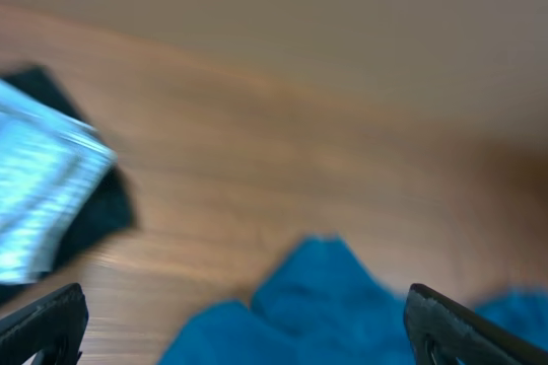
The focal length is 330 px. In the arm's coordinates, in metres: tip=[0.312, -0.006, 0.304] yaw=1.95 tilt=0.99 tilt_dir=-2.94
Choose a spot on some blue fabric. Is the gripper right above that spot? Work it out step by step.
Blue fabric: pixel (323, 318)
Where the gripper would land: (167, 347)
Offset right in the picture: about 0.194 m
Offset up in the picture: about 0.039 m
Picture right, in the arm's axes = (cos(yaw), sin(yaw)) = (cos(1.95), sin(1.95)) = (-0.370, 0.929)
Picture up, in the arm's axes = (-sin(yaw), cos(yaw)) = (-0.929, -0.370)
Move = offset right * picture right + offset up * picture up = 0.194 * (-0.370, 0.929) + 0.039 * (-0.929, -0.370) = (-0.108, 0.166) m
Target = tip + move = (0.312, -0.006) + (-0.108, 0.166) = (0.204, 0.160) m
Length of the move = sqrt((-0.108)^2 + 0.166^2) = 0.198 m
Lined up (within 0.02 m)? 0.198 >= 0.02, so no
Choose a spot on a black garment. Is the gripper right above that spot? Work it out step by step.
Black garment: pixel (107, 216)
Where the gripper would land: (167, 347)
Offset right in the picture: about -0.087 m
Offset up in the picture: about 0.132 m
Picture right, in the arm's axes = (cos(yaw), sin(yaw)) = (cos(1.95), sin(1.95)) = (-0.370, 0.929)
Picture up, in the arm's axes = (-sin(yaw), cos(yaw)) = (-0.929, -0.370)
Move = offset right * picture right + offset up * picture up = -0.087 * (-0.370, 0.929) + 0.132 * (-0.929, -0.370) = (-0.090, -0.130) m
Target = tip + move = (0.312, -0.006) + (-0.090, -0.130) = (0.222, -0.136) m
Length of the move = sqrt((-0.090)^2 + (-0.130)^2) = 0.158 m
Lined up (within 0.02 m)? 0.158 >= 0.02, so no
